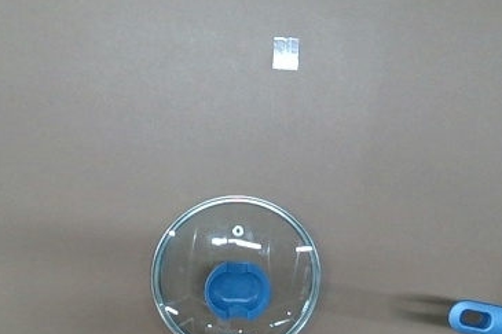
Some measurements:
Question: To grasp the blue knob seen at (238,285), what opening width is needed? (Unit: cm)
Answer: 6.1 cm

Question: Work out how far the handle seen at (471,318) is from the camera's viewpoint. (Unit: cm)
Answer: 47.2 cm

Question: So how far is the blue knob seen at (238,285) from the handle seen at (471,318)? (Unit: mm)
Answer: 210 mm

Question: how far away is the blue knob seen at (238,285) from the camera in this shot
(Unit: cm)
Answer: 50.6 cm

